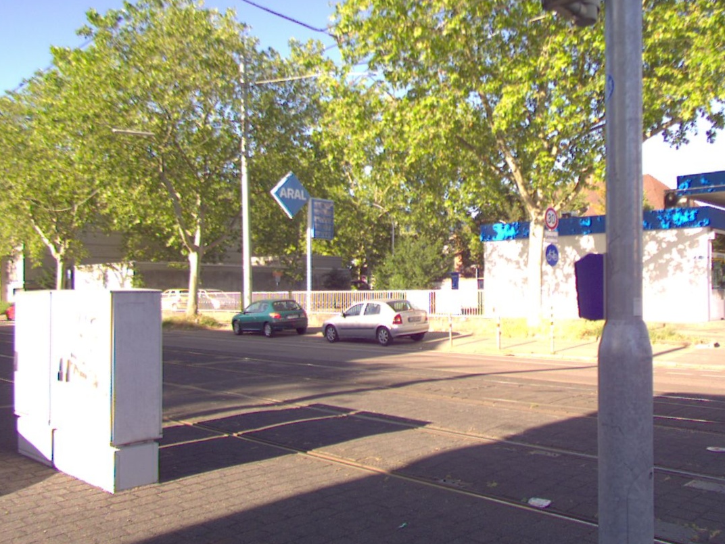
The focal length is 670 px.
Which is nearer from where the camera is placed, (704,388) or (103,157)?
(704,388)

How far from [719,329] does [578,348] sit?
608 cm

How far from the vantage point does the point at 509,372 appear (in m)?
11.9

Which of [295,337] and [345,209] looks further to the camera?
[345,209]

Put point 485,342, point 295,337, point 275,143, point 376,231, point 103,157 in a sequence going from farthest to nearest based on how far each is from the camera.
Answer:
point 376,231 > point 275,143 > point 103,157 > point 295,337 > point 485,342

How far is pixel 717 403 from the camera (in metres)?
7.76

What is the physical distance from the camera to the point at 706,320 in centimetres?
2143

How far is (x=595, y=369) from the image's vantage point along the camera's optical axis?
13.4 meters

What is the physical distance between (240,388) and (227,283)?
4246 centimetres

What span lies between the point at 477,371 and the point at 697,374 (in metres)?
4.20

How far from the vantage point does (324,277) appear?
5750 centimetres

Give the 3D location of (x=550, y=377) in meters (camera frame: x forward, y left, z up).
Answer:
(11.23, -3.22, -1.75)

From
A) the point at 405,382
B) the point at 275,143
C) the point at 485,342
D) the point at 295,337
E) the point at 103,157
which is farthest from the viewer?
the point at 275,143

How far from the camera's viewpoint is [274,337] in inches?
1038

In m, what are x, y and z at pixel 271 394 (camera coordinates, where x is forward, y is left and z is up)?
(9.44, 1.22, -1.64)

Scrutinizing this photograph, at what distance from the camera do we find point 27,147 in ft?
133

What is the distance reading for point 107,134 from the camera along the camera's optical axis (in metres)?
29.8

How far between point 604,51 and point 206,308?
123 ft

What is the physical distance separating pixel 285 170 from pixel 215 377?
24.8 meters

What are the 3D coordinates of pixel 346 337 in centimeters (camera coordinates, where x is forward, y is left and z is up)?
(2273, 47, -212)

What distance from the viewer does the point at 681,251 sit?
2215 centimetres

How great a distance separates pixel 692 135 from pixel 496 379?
44.5 ft
